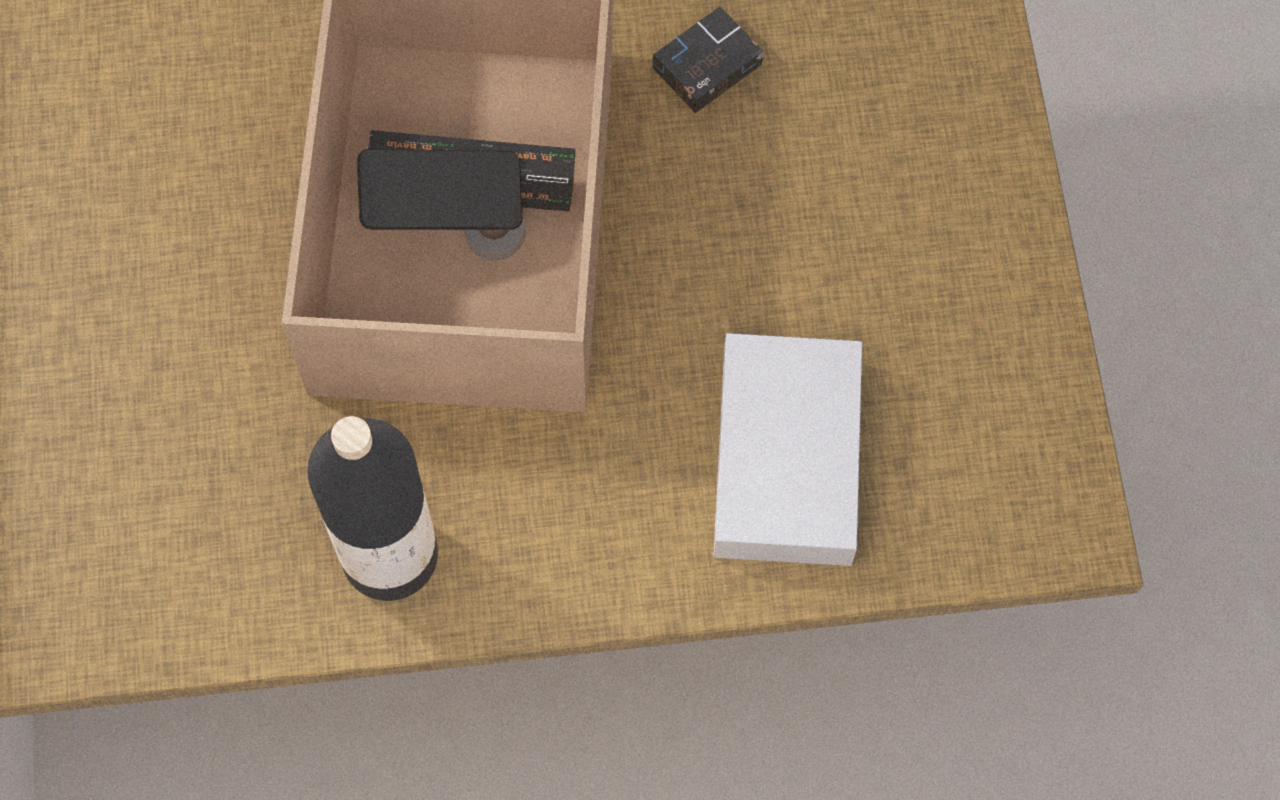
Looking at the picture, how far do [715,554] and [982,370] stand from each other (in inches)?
12.35

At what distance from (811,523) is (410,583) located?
0.36 meters

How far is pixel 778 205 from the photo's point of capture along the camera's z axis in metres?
2.13

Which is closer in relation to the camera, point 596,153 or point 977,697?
point 596,153

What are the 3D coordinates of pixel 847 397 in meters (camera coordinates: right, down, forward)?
(0.189, -0.002, 2.004)

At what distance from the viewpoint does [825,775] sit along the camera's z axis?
8.428 ft

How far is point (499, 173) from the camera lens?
205.6 cm

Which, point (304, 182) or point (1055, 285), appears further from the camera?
point (1055, 285)

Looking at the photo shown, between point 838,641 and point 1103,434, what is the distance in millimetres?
662

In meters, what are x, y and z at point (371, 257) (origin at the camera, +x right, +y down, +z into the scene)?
(-0.256, -0.136, 2.104)

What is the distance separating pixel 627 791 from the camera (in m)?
2.56

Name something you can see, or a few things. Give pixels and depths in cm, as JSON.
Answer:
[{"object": "phone", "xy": [439, 189], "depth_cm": 203.6}, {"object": "box", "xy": [707, 59], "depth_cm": 215.8}]

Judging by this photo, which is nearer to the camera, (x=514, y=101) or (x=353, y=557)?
(x=353, y=557)

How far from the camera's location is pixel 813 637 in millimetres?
2629

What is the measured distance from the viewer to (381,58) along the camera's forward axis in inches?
85.96

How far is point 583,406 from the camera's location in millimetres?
2038

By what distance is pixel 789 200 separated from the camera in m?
2.13

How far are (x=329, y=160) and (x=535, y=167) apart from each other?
0.630ft
